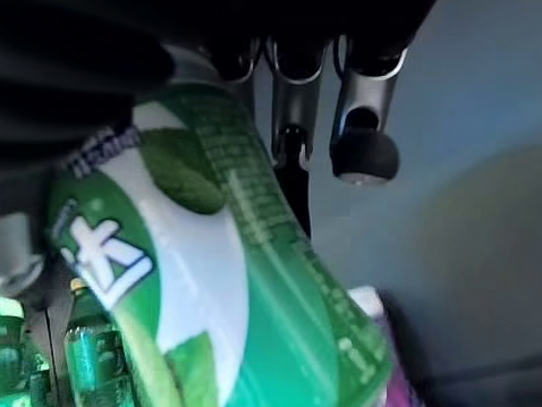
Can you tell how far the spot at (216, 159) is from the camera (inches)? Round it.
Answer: 3 inches
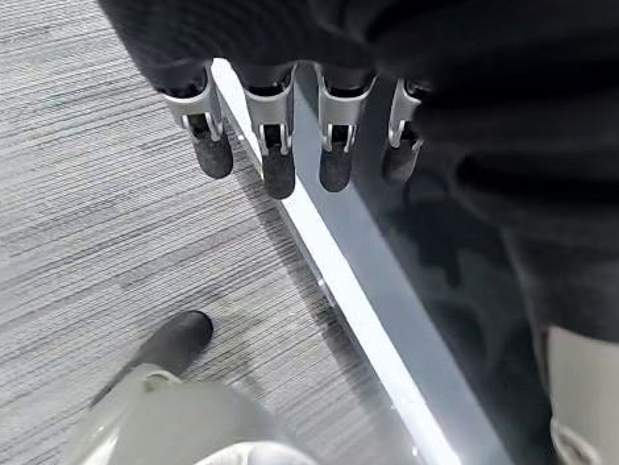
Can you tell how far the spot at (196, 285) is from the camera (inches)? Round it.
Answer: 22 inches
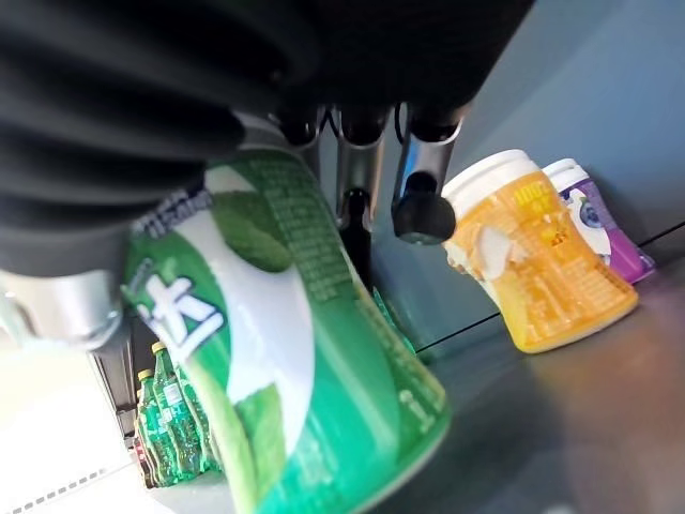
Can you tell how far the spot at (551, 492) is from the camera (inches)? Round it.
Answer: 2 inches
